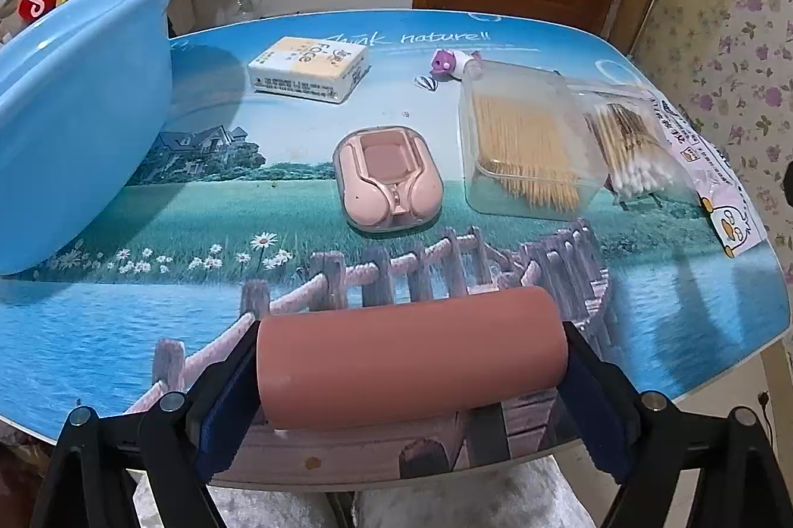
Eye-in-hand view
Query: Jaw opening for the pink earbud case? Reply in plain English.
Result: It measures about 0.039 m.
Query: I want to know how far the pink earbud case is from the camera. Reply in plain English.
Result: Roughly 0.138 m.
